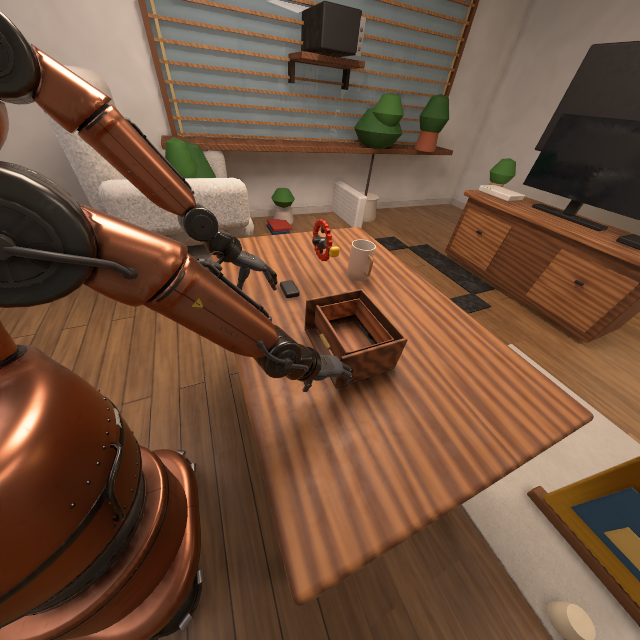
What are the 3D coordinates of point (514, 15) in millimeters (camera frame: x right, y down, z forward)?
(2429, -3803, 3147)

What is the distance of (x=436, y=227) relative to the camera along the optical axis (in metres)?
3.72

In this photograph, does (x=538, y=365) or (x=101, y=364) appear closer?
(x=101, y=364)

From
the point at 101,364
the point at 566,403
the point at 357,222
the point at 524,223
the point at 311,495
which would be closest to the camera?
the point at 311,495

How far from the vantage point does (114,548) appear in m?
0.57

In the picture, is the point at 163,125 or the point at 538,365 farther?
the point at 163,125

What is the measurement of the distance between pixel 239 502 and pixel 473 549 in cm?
99.3

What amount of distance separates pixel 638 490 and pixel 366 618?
3.310 ft

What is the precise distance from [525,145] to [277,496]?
5.02m

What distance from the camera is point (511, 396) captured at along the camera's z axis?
25.54 inches

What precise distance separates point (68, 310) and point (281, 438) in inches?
87.92

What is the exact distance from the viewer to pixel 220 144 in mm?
2487

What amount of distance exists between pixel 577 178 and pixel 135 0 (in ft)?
12.34

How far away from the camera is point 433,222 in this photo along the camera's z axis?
12.691ft

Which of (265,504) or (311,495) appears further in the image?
(265,504)

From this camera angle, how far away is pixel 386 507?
17.73 inches

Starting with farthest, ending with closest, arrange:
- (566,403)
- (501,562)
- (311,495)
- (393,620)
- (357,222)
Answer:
1. (357,222)
2. (501,562)
3. (393,620)
4. (566,403)
5. (311,495)

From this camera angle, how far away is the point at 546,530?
3.584 ft

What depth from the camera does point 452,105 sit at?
3562 millimetres

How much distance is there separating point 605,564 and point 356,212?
3.31 m

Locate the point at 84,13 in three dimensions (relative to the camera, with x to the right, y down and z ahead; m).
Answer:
(-1.833, -2.386, 1.961)

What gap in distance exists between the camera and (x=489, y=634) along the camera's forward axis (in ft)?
2.86

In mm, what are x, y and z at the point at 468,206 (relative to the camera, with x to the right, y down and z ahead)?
(1543, -1179, 2619)
